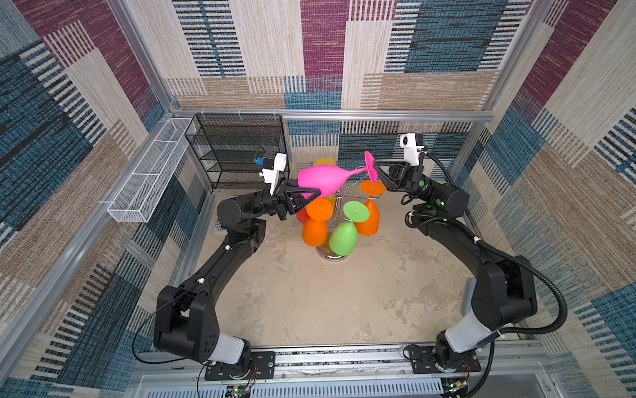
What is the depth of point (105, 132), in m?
0.669
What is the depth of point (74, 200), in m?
0.578
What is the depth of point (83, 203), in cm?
60.4
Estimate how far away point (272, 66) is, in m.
0.844
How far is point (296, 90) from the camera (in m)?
0.918
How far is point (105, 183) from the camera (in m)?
0.667
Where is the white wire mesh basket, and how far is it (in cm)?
(135, 202), 71.3 cm
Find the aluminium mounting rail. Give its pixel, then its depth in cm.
(303, 371), 74.1 cm
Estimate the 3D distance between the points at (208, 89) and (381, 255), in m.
0.889
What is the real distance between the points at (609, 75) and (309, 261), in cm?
94.8
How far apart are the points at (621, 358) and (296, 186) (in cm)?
83.4
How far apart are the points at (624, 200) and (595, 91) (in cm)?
26.7
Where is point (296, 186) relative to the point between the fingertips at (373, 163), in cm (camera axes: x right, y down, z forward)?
-18.0, 5.5, -0.8
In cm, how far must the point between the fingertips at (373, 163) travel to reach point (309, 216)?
22.0
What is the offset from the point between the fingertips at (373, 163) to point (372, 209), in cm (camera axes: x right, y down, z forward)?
3.9, 11.0, 20.1
